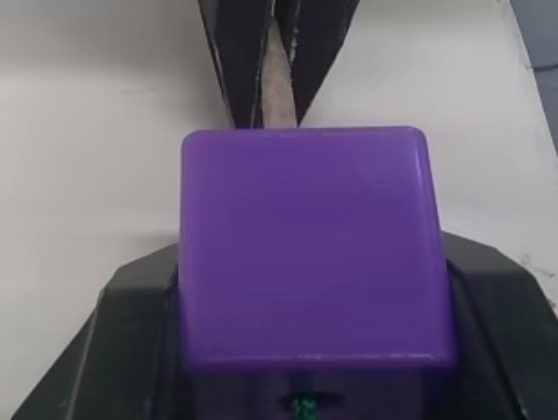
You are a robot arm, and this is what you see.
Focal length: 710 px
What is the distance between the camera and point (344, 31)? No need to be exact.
11 centimeters
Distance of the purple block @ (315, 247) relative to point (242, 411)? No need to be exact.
2 centimeters
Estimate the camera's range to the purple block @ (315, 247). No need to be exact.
8 centimeters
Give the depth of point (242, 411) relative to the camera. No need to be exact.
8 centimeters
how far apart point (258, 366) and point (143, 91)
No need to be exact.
6 centimeters
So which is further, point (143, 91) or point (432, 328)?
Point (143, 91)
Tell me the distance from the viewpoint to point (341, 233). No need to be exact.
8 centimeters
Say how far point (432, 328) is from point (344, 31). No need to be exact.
5 centimeters
